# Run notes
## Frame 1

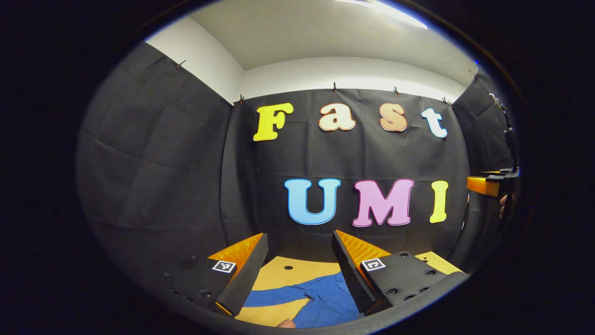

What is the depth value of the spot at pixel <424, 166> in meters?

about 0.654 metres

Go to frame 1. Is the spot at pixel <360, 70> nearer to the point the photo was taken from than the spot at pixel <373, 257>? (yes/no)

no

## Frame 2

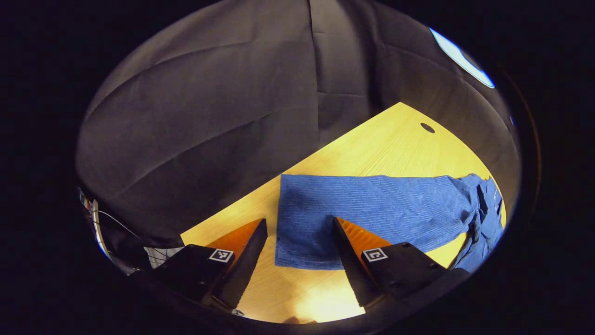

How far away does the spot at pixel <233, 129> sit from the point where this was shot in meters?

about 0.468 metres

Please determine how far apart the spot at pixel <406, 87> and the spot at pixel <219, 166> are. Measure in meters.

about 0.800 metres

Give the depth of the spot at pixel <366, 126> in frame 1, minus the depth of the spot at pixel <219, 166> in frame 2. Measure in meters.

0.300 metres

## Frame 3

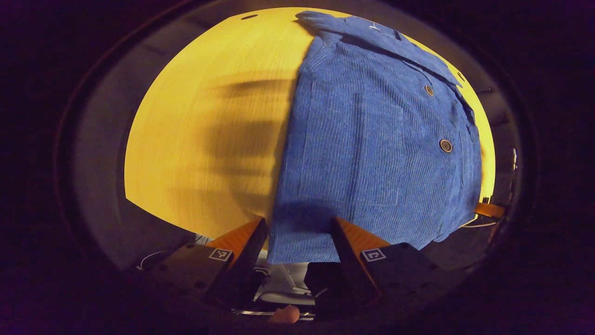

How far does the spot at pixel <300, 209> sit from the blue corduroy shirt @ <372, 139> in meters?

about 0.106 metres

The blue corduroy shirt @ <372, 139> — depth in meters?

about 0.134 metres

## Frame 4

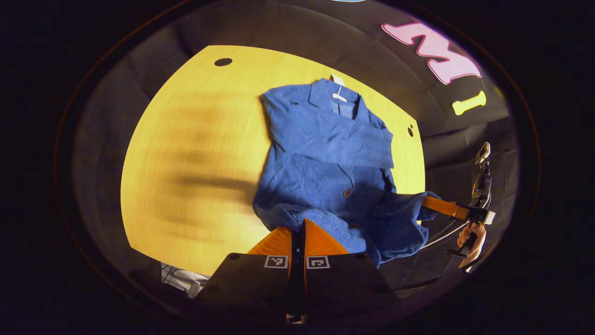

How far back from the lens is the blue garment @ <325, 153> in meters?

about 0.342 metres

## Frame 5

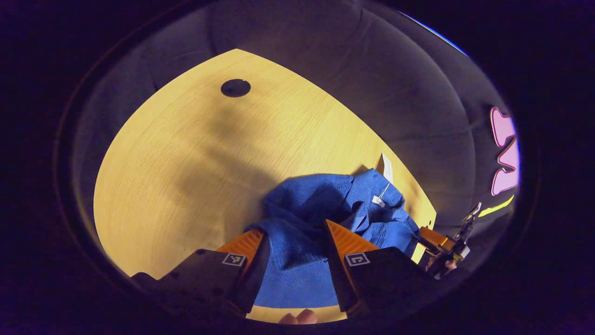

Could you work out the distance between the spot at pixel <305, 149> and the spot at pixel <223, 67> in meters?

about 0.305 metres

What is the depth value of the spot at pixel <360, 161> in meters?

about 0.303 metres

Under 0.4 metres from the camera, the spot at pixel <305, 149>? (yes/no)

yes

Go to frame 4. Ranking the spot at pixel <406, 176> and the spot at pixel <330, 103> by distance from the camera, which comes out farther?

the spot at pixel <406, 176>

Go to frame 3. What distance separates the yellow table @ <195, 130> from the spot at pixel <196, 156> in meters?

about 0.037 metres

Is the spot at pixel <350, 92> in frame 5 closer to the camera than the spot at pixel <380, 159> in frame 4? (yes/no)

yes

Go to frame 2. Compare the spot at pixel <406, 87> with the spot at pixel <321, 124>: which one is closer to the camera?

the spot at pixel <406, 87>

